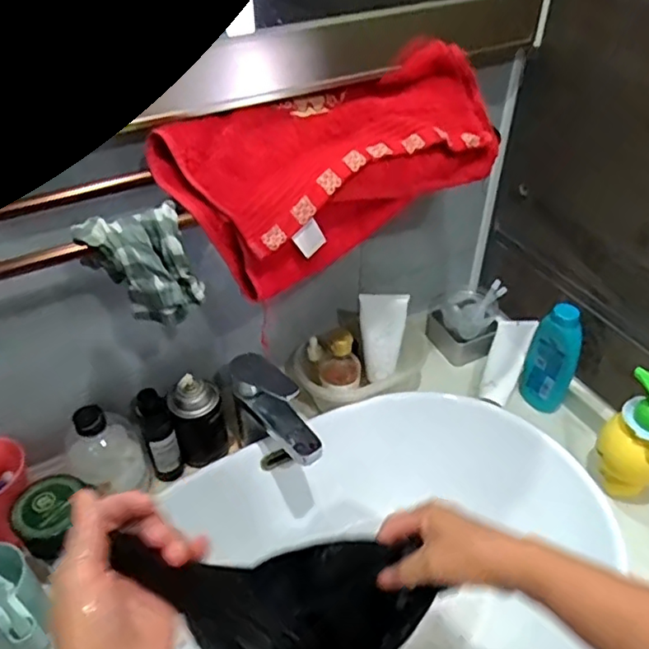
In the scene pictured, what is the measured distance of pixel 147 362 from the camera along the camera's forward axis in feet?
2.394

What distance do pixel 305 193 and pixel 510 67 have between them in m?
0.373

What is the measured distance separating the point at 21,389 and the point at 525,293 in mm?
673

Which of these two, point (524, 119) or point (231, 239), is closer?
point (231, 239)

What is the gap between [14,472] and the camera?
2.144ft

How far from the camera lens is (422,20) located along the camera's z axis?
748 mm

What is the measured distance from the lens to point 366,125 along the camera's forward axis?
578 mm

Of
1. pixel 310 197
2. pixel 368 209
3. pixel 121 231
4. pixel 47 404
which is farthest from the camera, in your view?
pixel 47 404

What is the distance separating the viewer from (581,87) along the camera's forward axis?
66.7 cm

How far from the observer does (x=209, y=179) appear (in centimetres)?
50.7

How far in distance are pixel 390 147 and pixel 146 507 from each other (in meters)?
0.390

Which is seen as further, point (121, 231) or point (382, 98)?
point (382, 98)

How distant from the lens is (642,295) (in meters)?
0.686

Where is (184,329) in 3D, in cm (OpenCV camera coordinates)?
(-16.9, 0.5, 71.7)

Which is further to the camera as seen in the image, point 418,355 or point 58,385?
point 418,355

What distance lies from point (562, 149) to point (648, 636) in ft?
1.797

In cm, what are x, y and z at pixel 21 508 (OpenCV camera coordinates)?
(-30.7, 18.7, 60.1)

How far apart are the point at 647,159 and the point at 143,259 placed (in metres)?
0.528

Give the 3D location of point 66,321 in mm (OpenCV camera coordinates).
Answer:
(-274, -3, 628)

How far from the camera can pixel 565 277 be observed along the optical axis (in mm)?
783

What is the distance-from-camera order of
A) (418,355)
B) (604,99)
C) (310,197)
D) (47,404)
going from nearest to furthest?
(310,197) < (604,99) < (47,404) < (418,355)

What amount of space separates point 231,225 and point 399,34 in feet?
1.446

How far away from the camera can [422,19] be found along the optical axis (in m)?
0.748
